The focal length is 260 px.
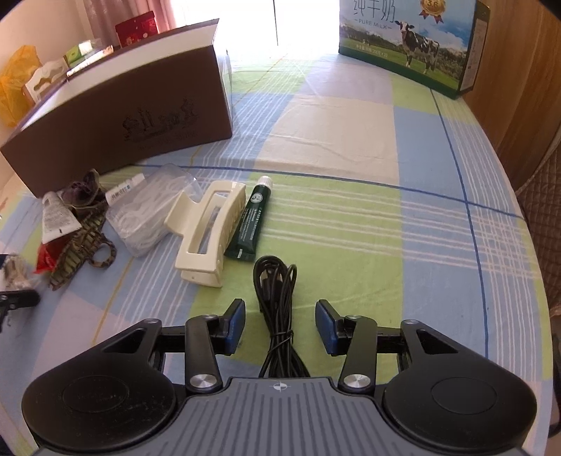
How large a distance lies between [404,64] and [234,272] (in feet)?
1.56

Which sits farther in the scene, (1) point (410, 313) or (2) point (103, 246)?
(2) point (103, 246)

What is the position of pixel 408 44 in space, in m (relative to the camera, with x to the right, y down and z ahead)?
(0.231, -0.355, 0.326)

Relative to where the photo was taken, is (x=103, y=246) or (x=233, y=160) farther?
(x=233, y=160)

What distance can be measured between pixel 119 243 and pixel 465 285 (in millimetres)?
313

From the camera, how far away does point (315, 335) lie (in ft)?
0.54

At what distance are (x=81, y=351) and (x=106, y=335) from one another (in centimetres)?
3.4

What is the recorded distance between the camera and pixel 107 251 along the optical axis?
21.7 cm

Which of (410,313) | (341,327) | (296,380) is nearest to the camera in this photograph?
(296,380)

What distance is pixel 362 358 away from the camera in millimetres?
68

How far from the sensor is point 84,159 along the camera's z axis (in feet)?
0.85

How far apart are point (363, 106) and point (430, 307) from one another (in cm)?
28.2

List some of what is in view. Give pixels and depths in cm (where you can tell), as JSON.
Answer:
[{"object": "black bundled cable", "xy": [275, 281]}, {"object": "milk carton", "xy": [407, 42], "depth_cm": 32.4}, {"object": "green tube", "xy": [252, 218], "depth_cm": 21.1}]

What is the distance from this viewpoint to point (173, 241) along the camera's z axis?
8.60 inches

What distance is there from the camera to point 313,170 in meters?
0.25

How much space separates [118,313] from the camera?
0.593 feet

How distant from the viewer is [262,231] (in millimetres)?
217

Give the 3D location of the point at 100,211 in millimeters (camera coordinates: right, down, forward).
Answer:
(-199, -35, 240)
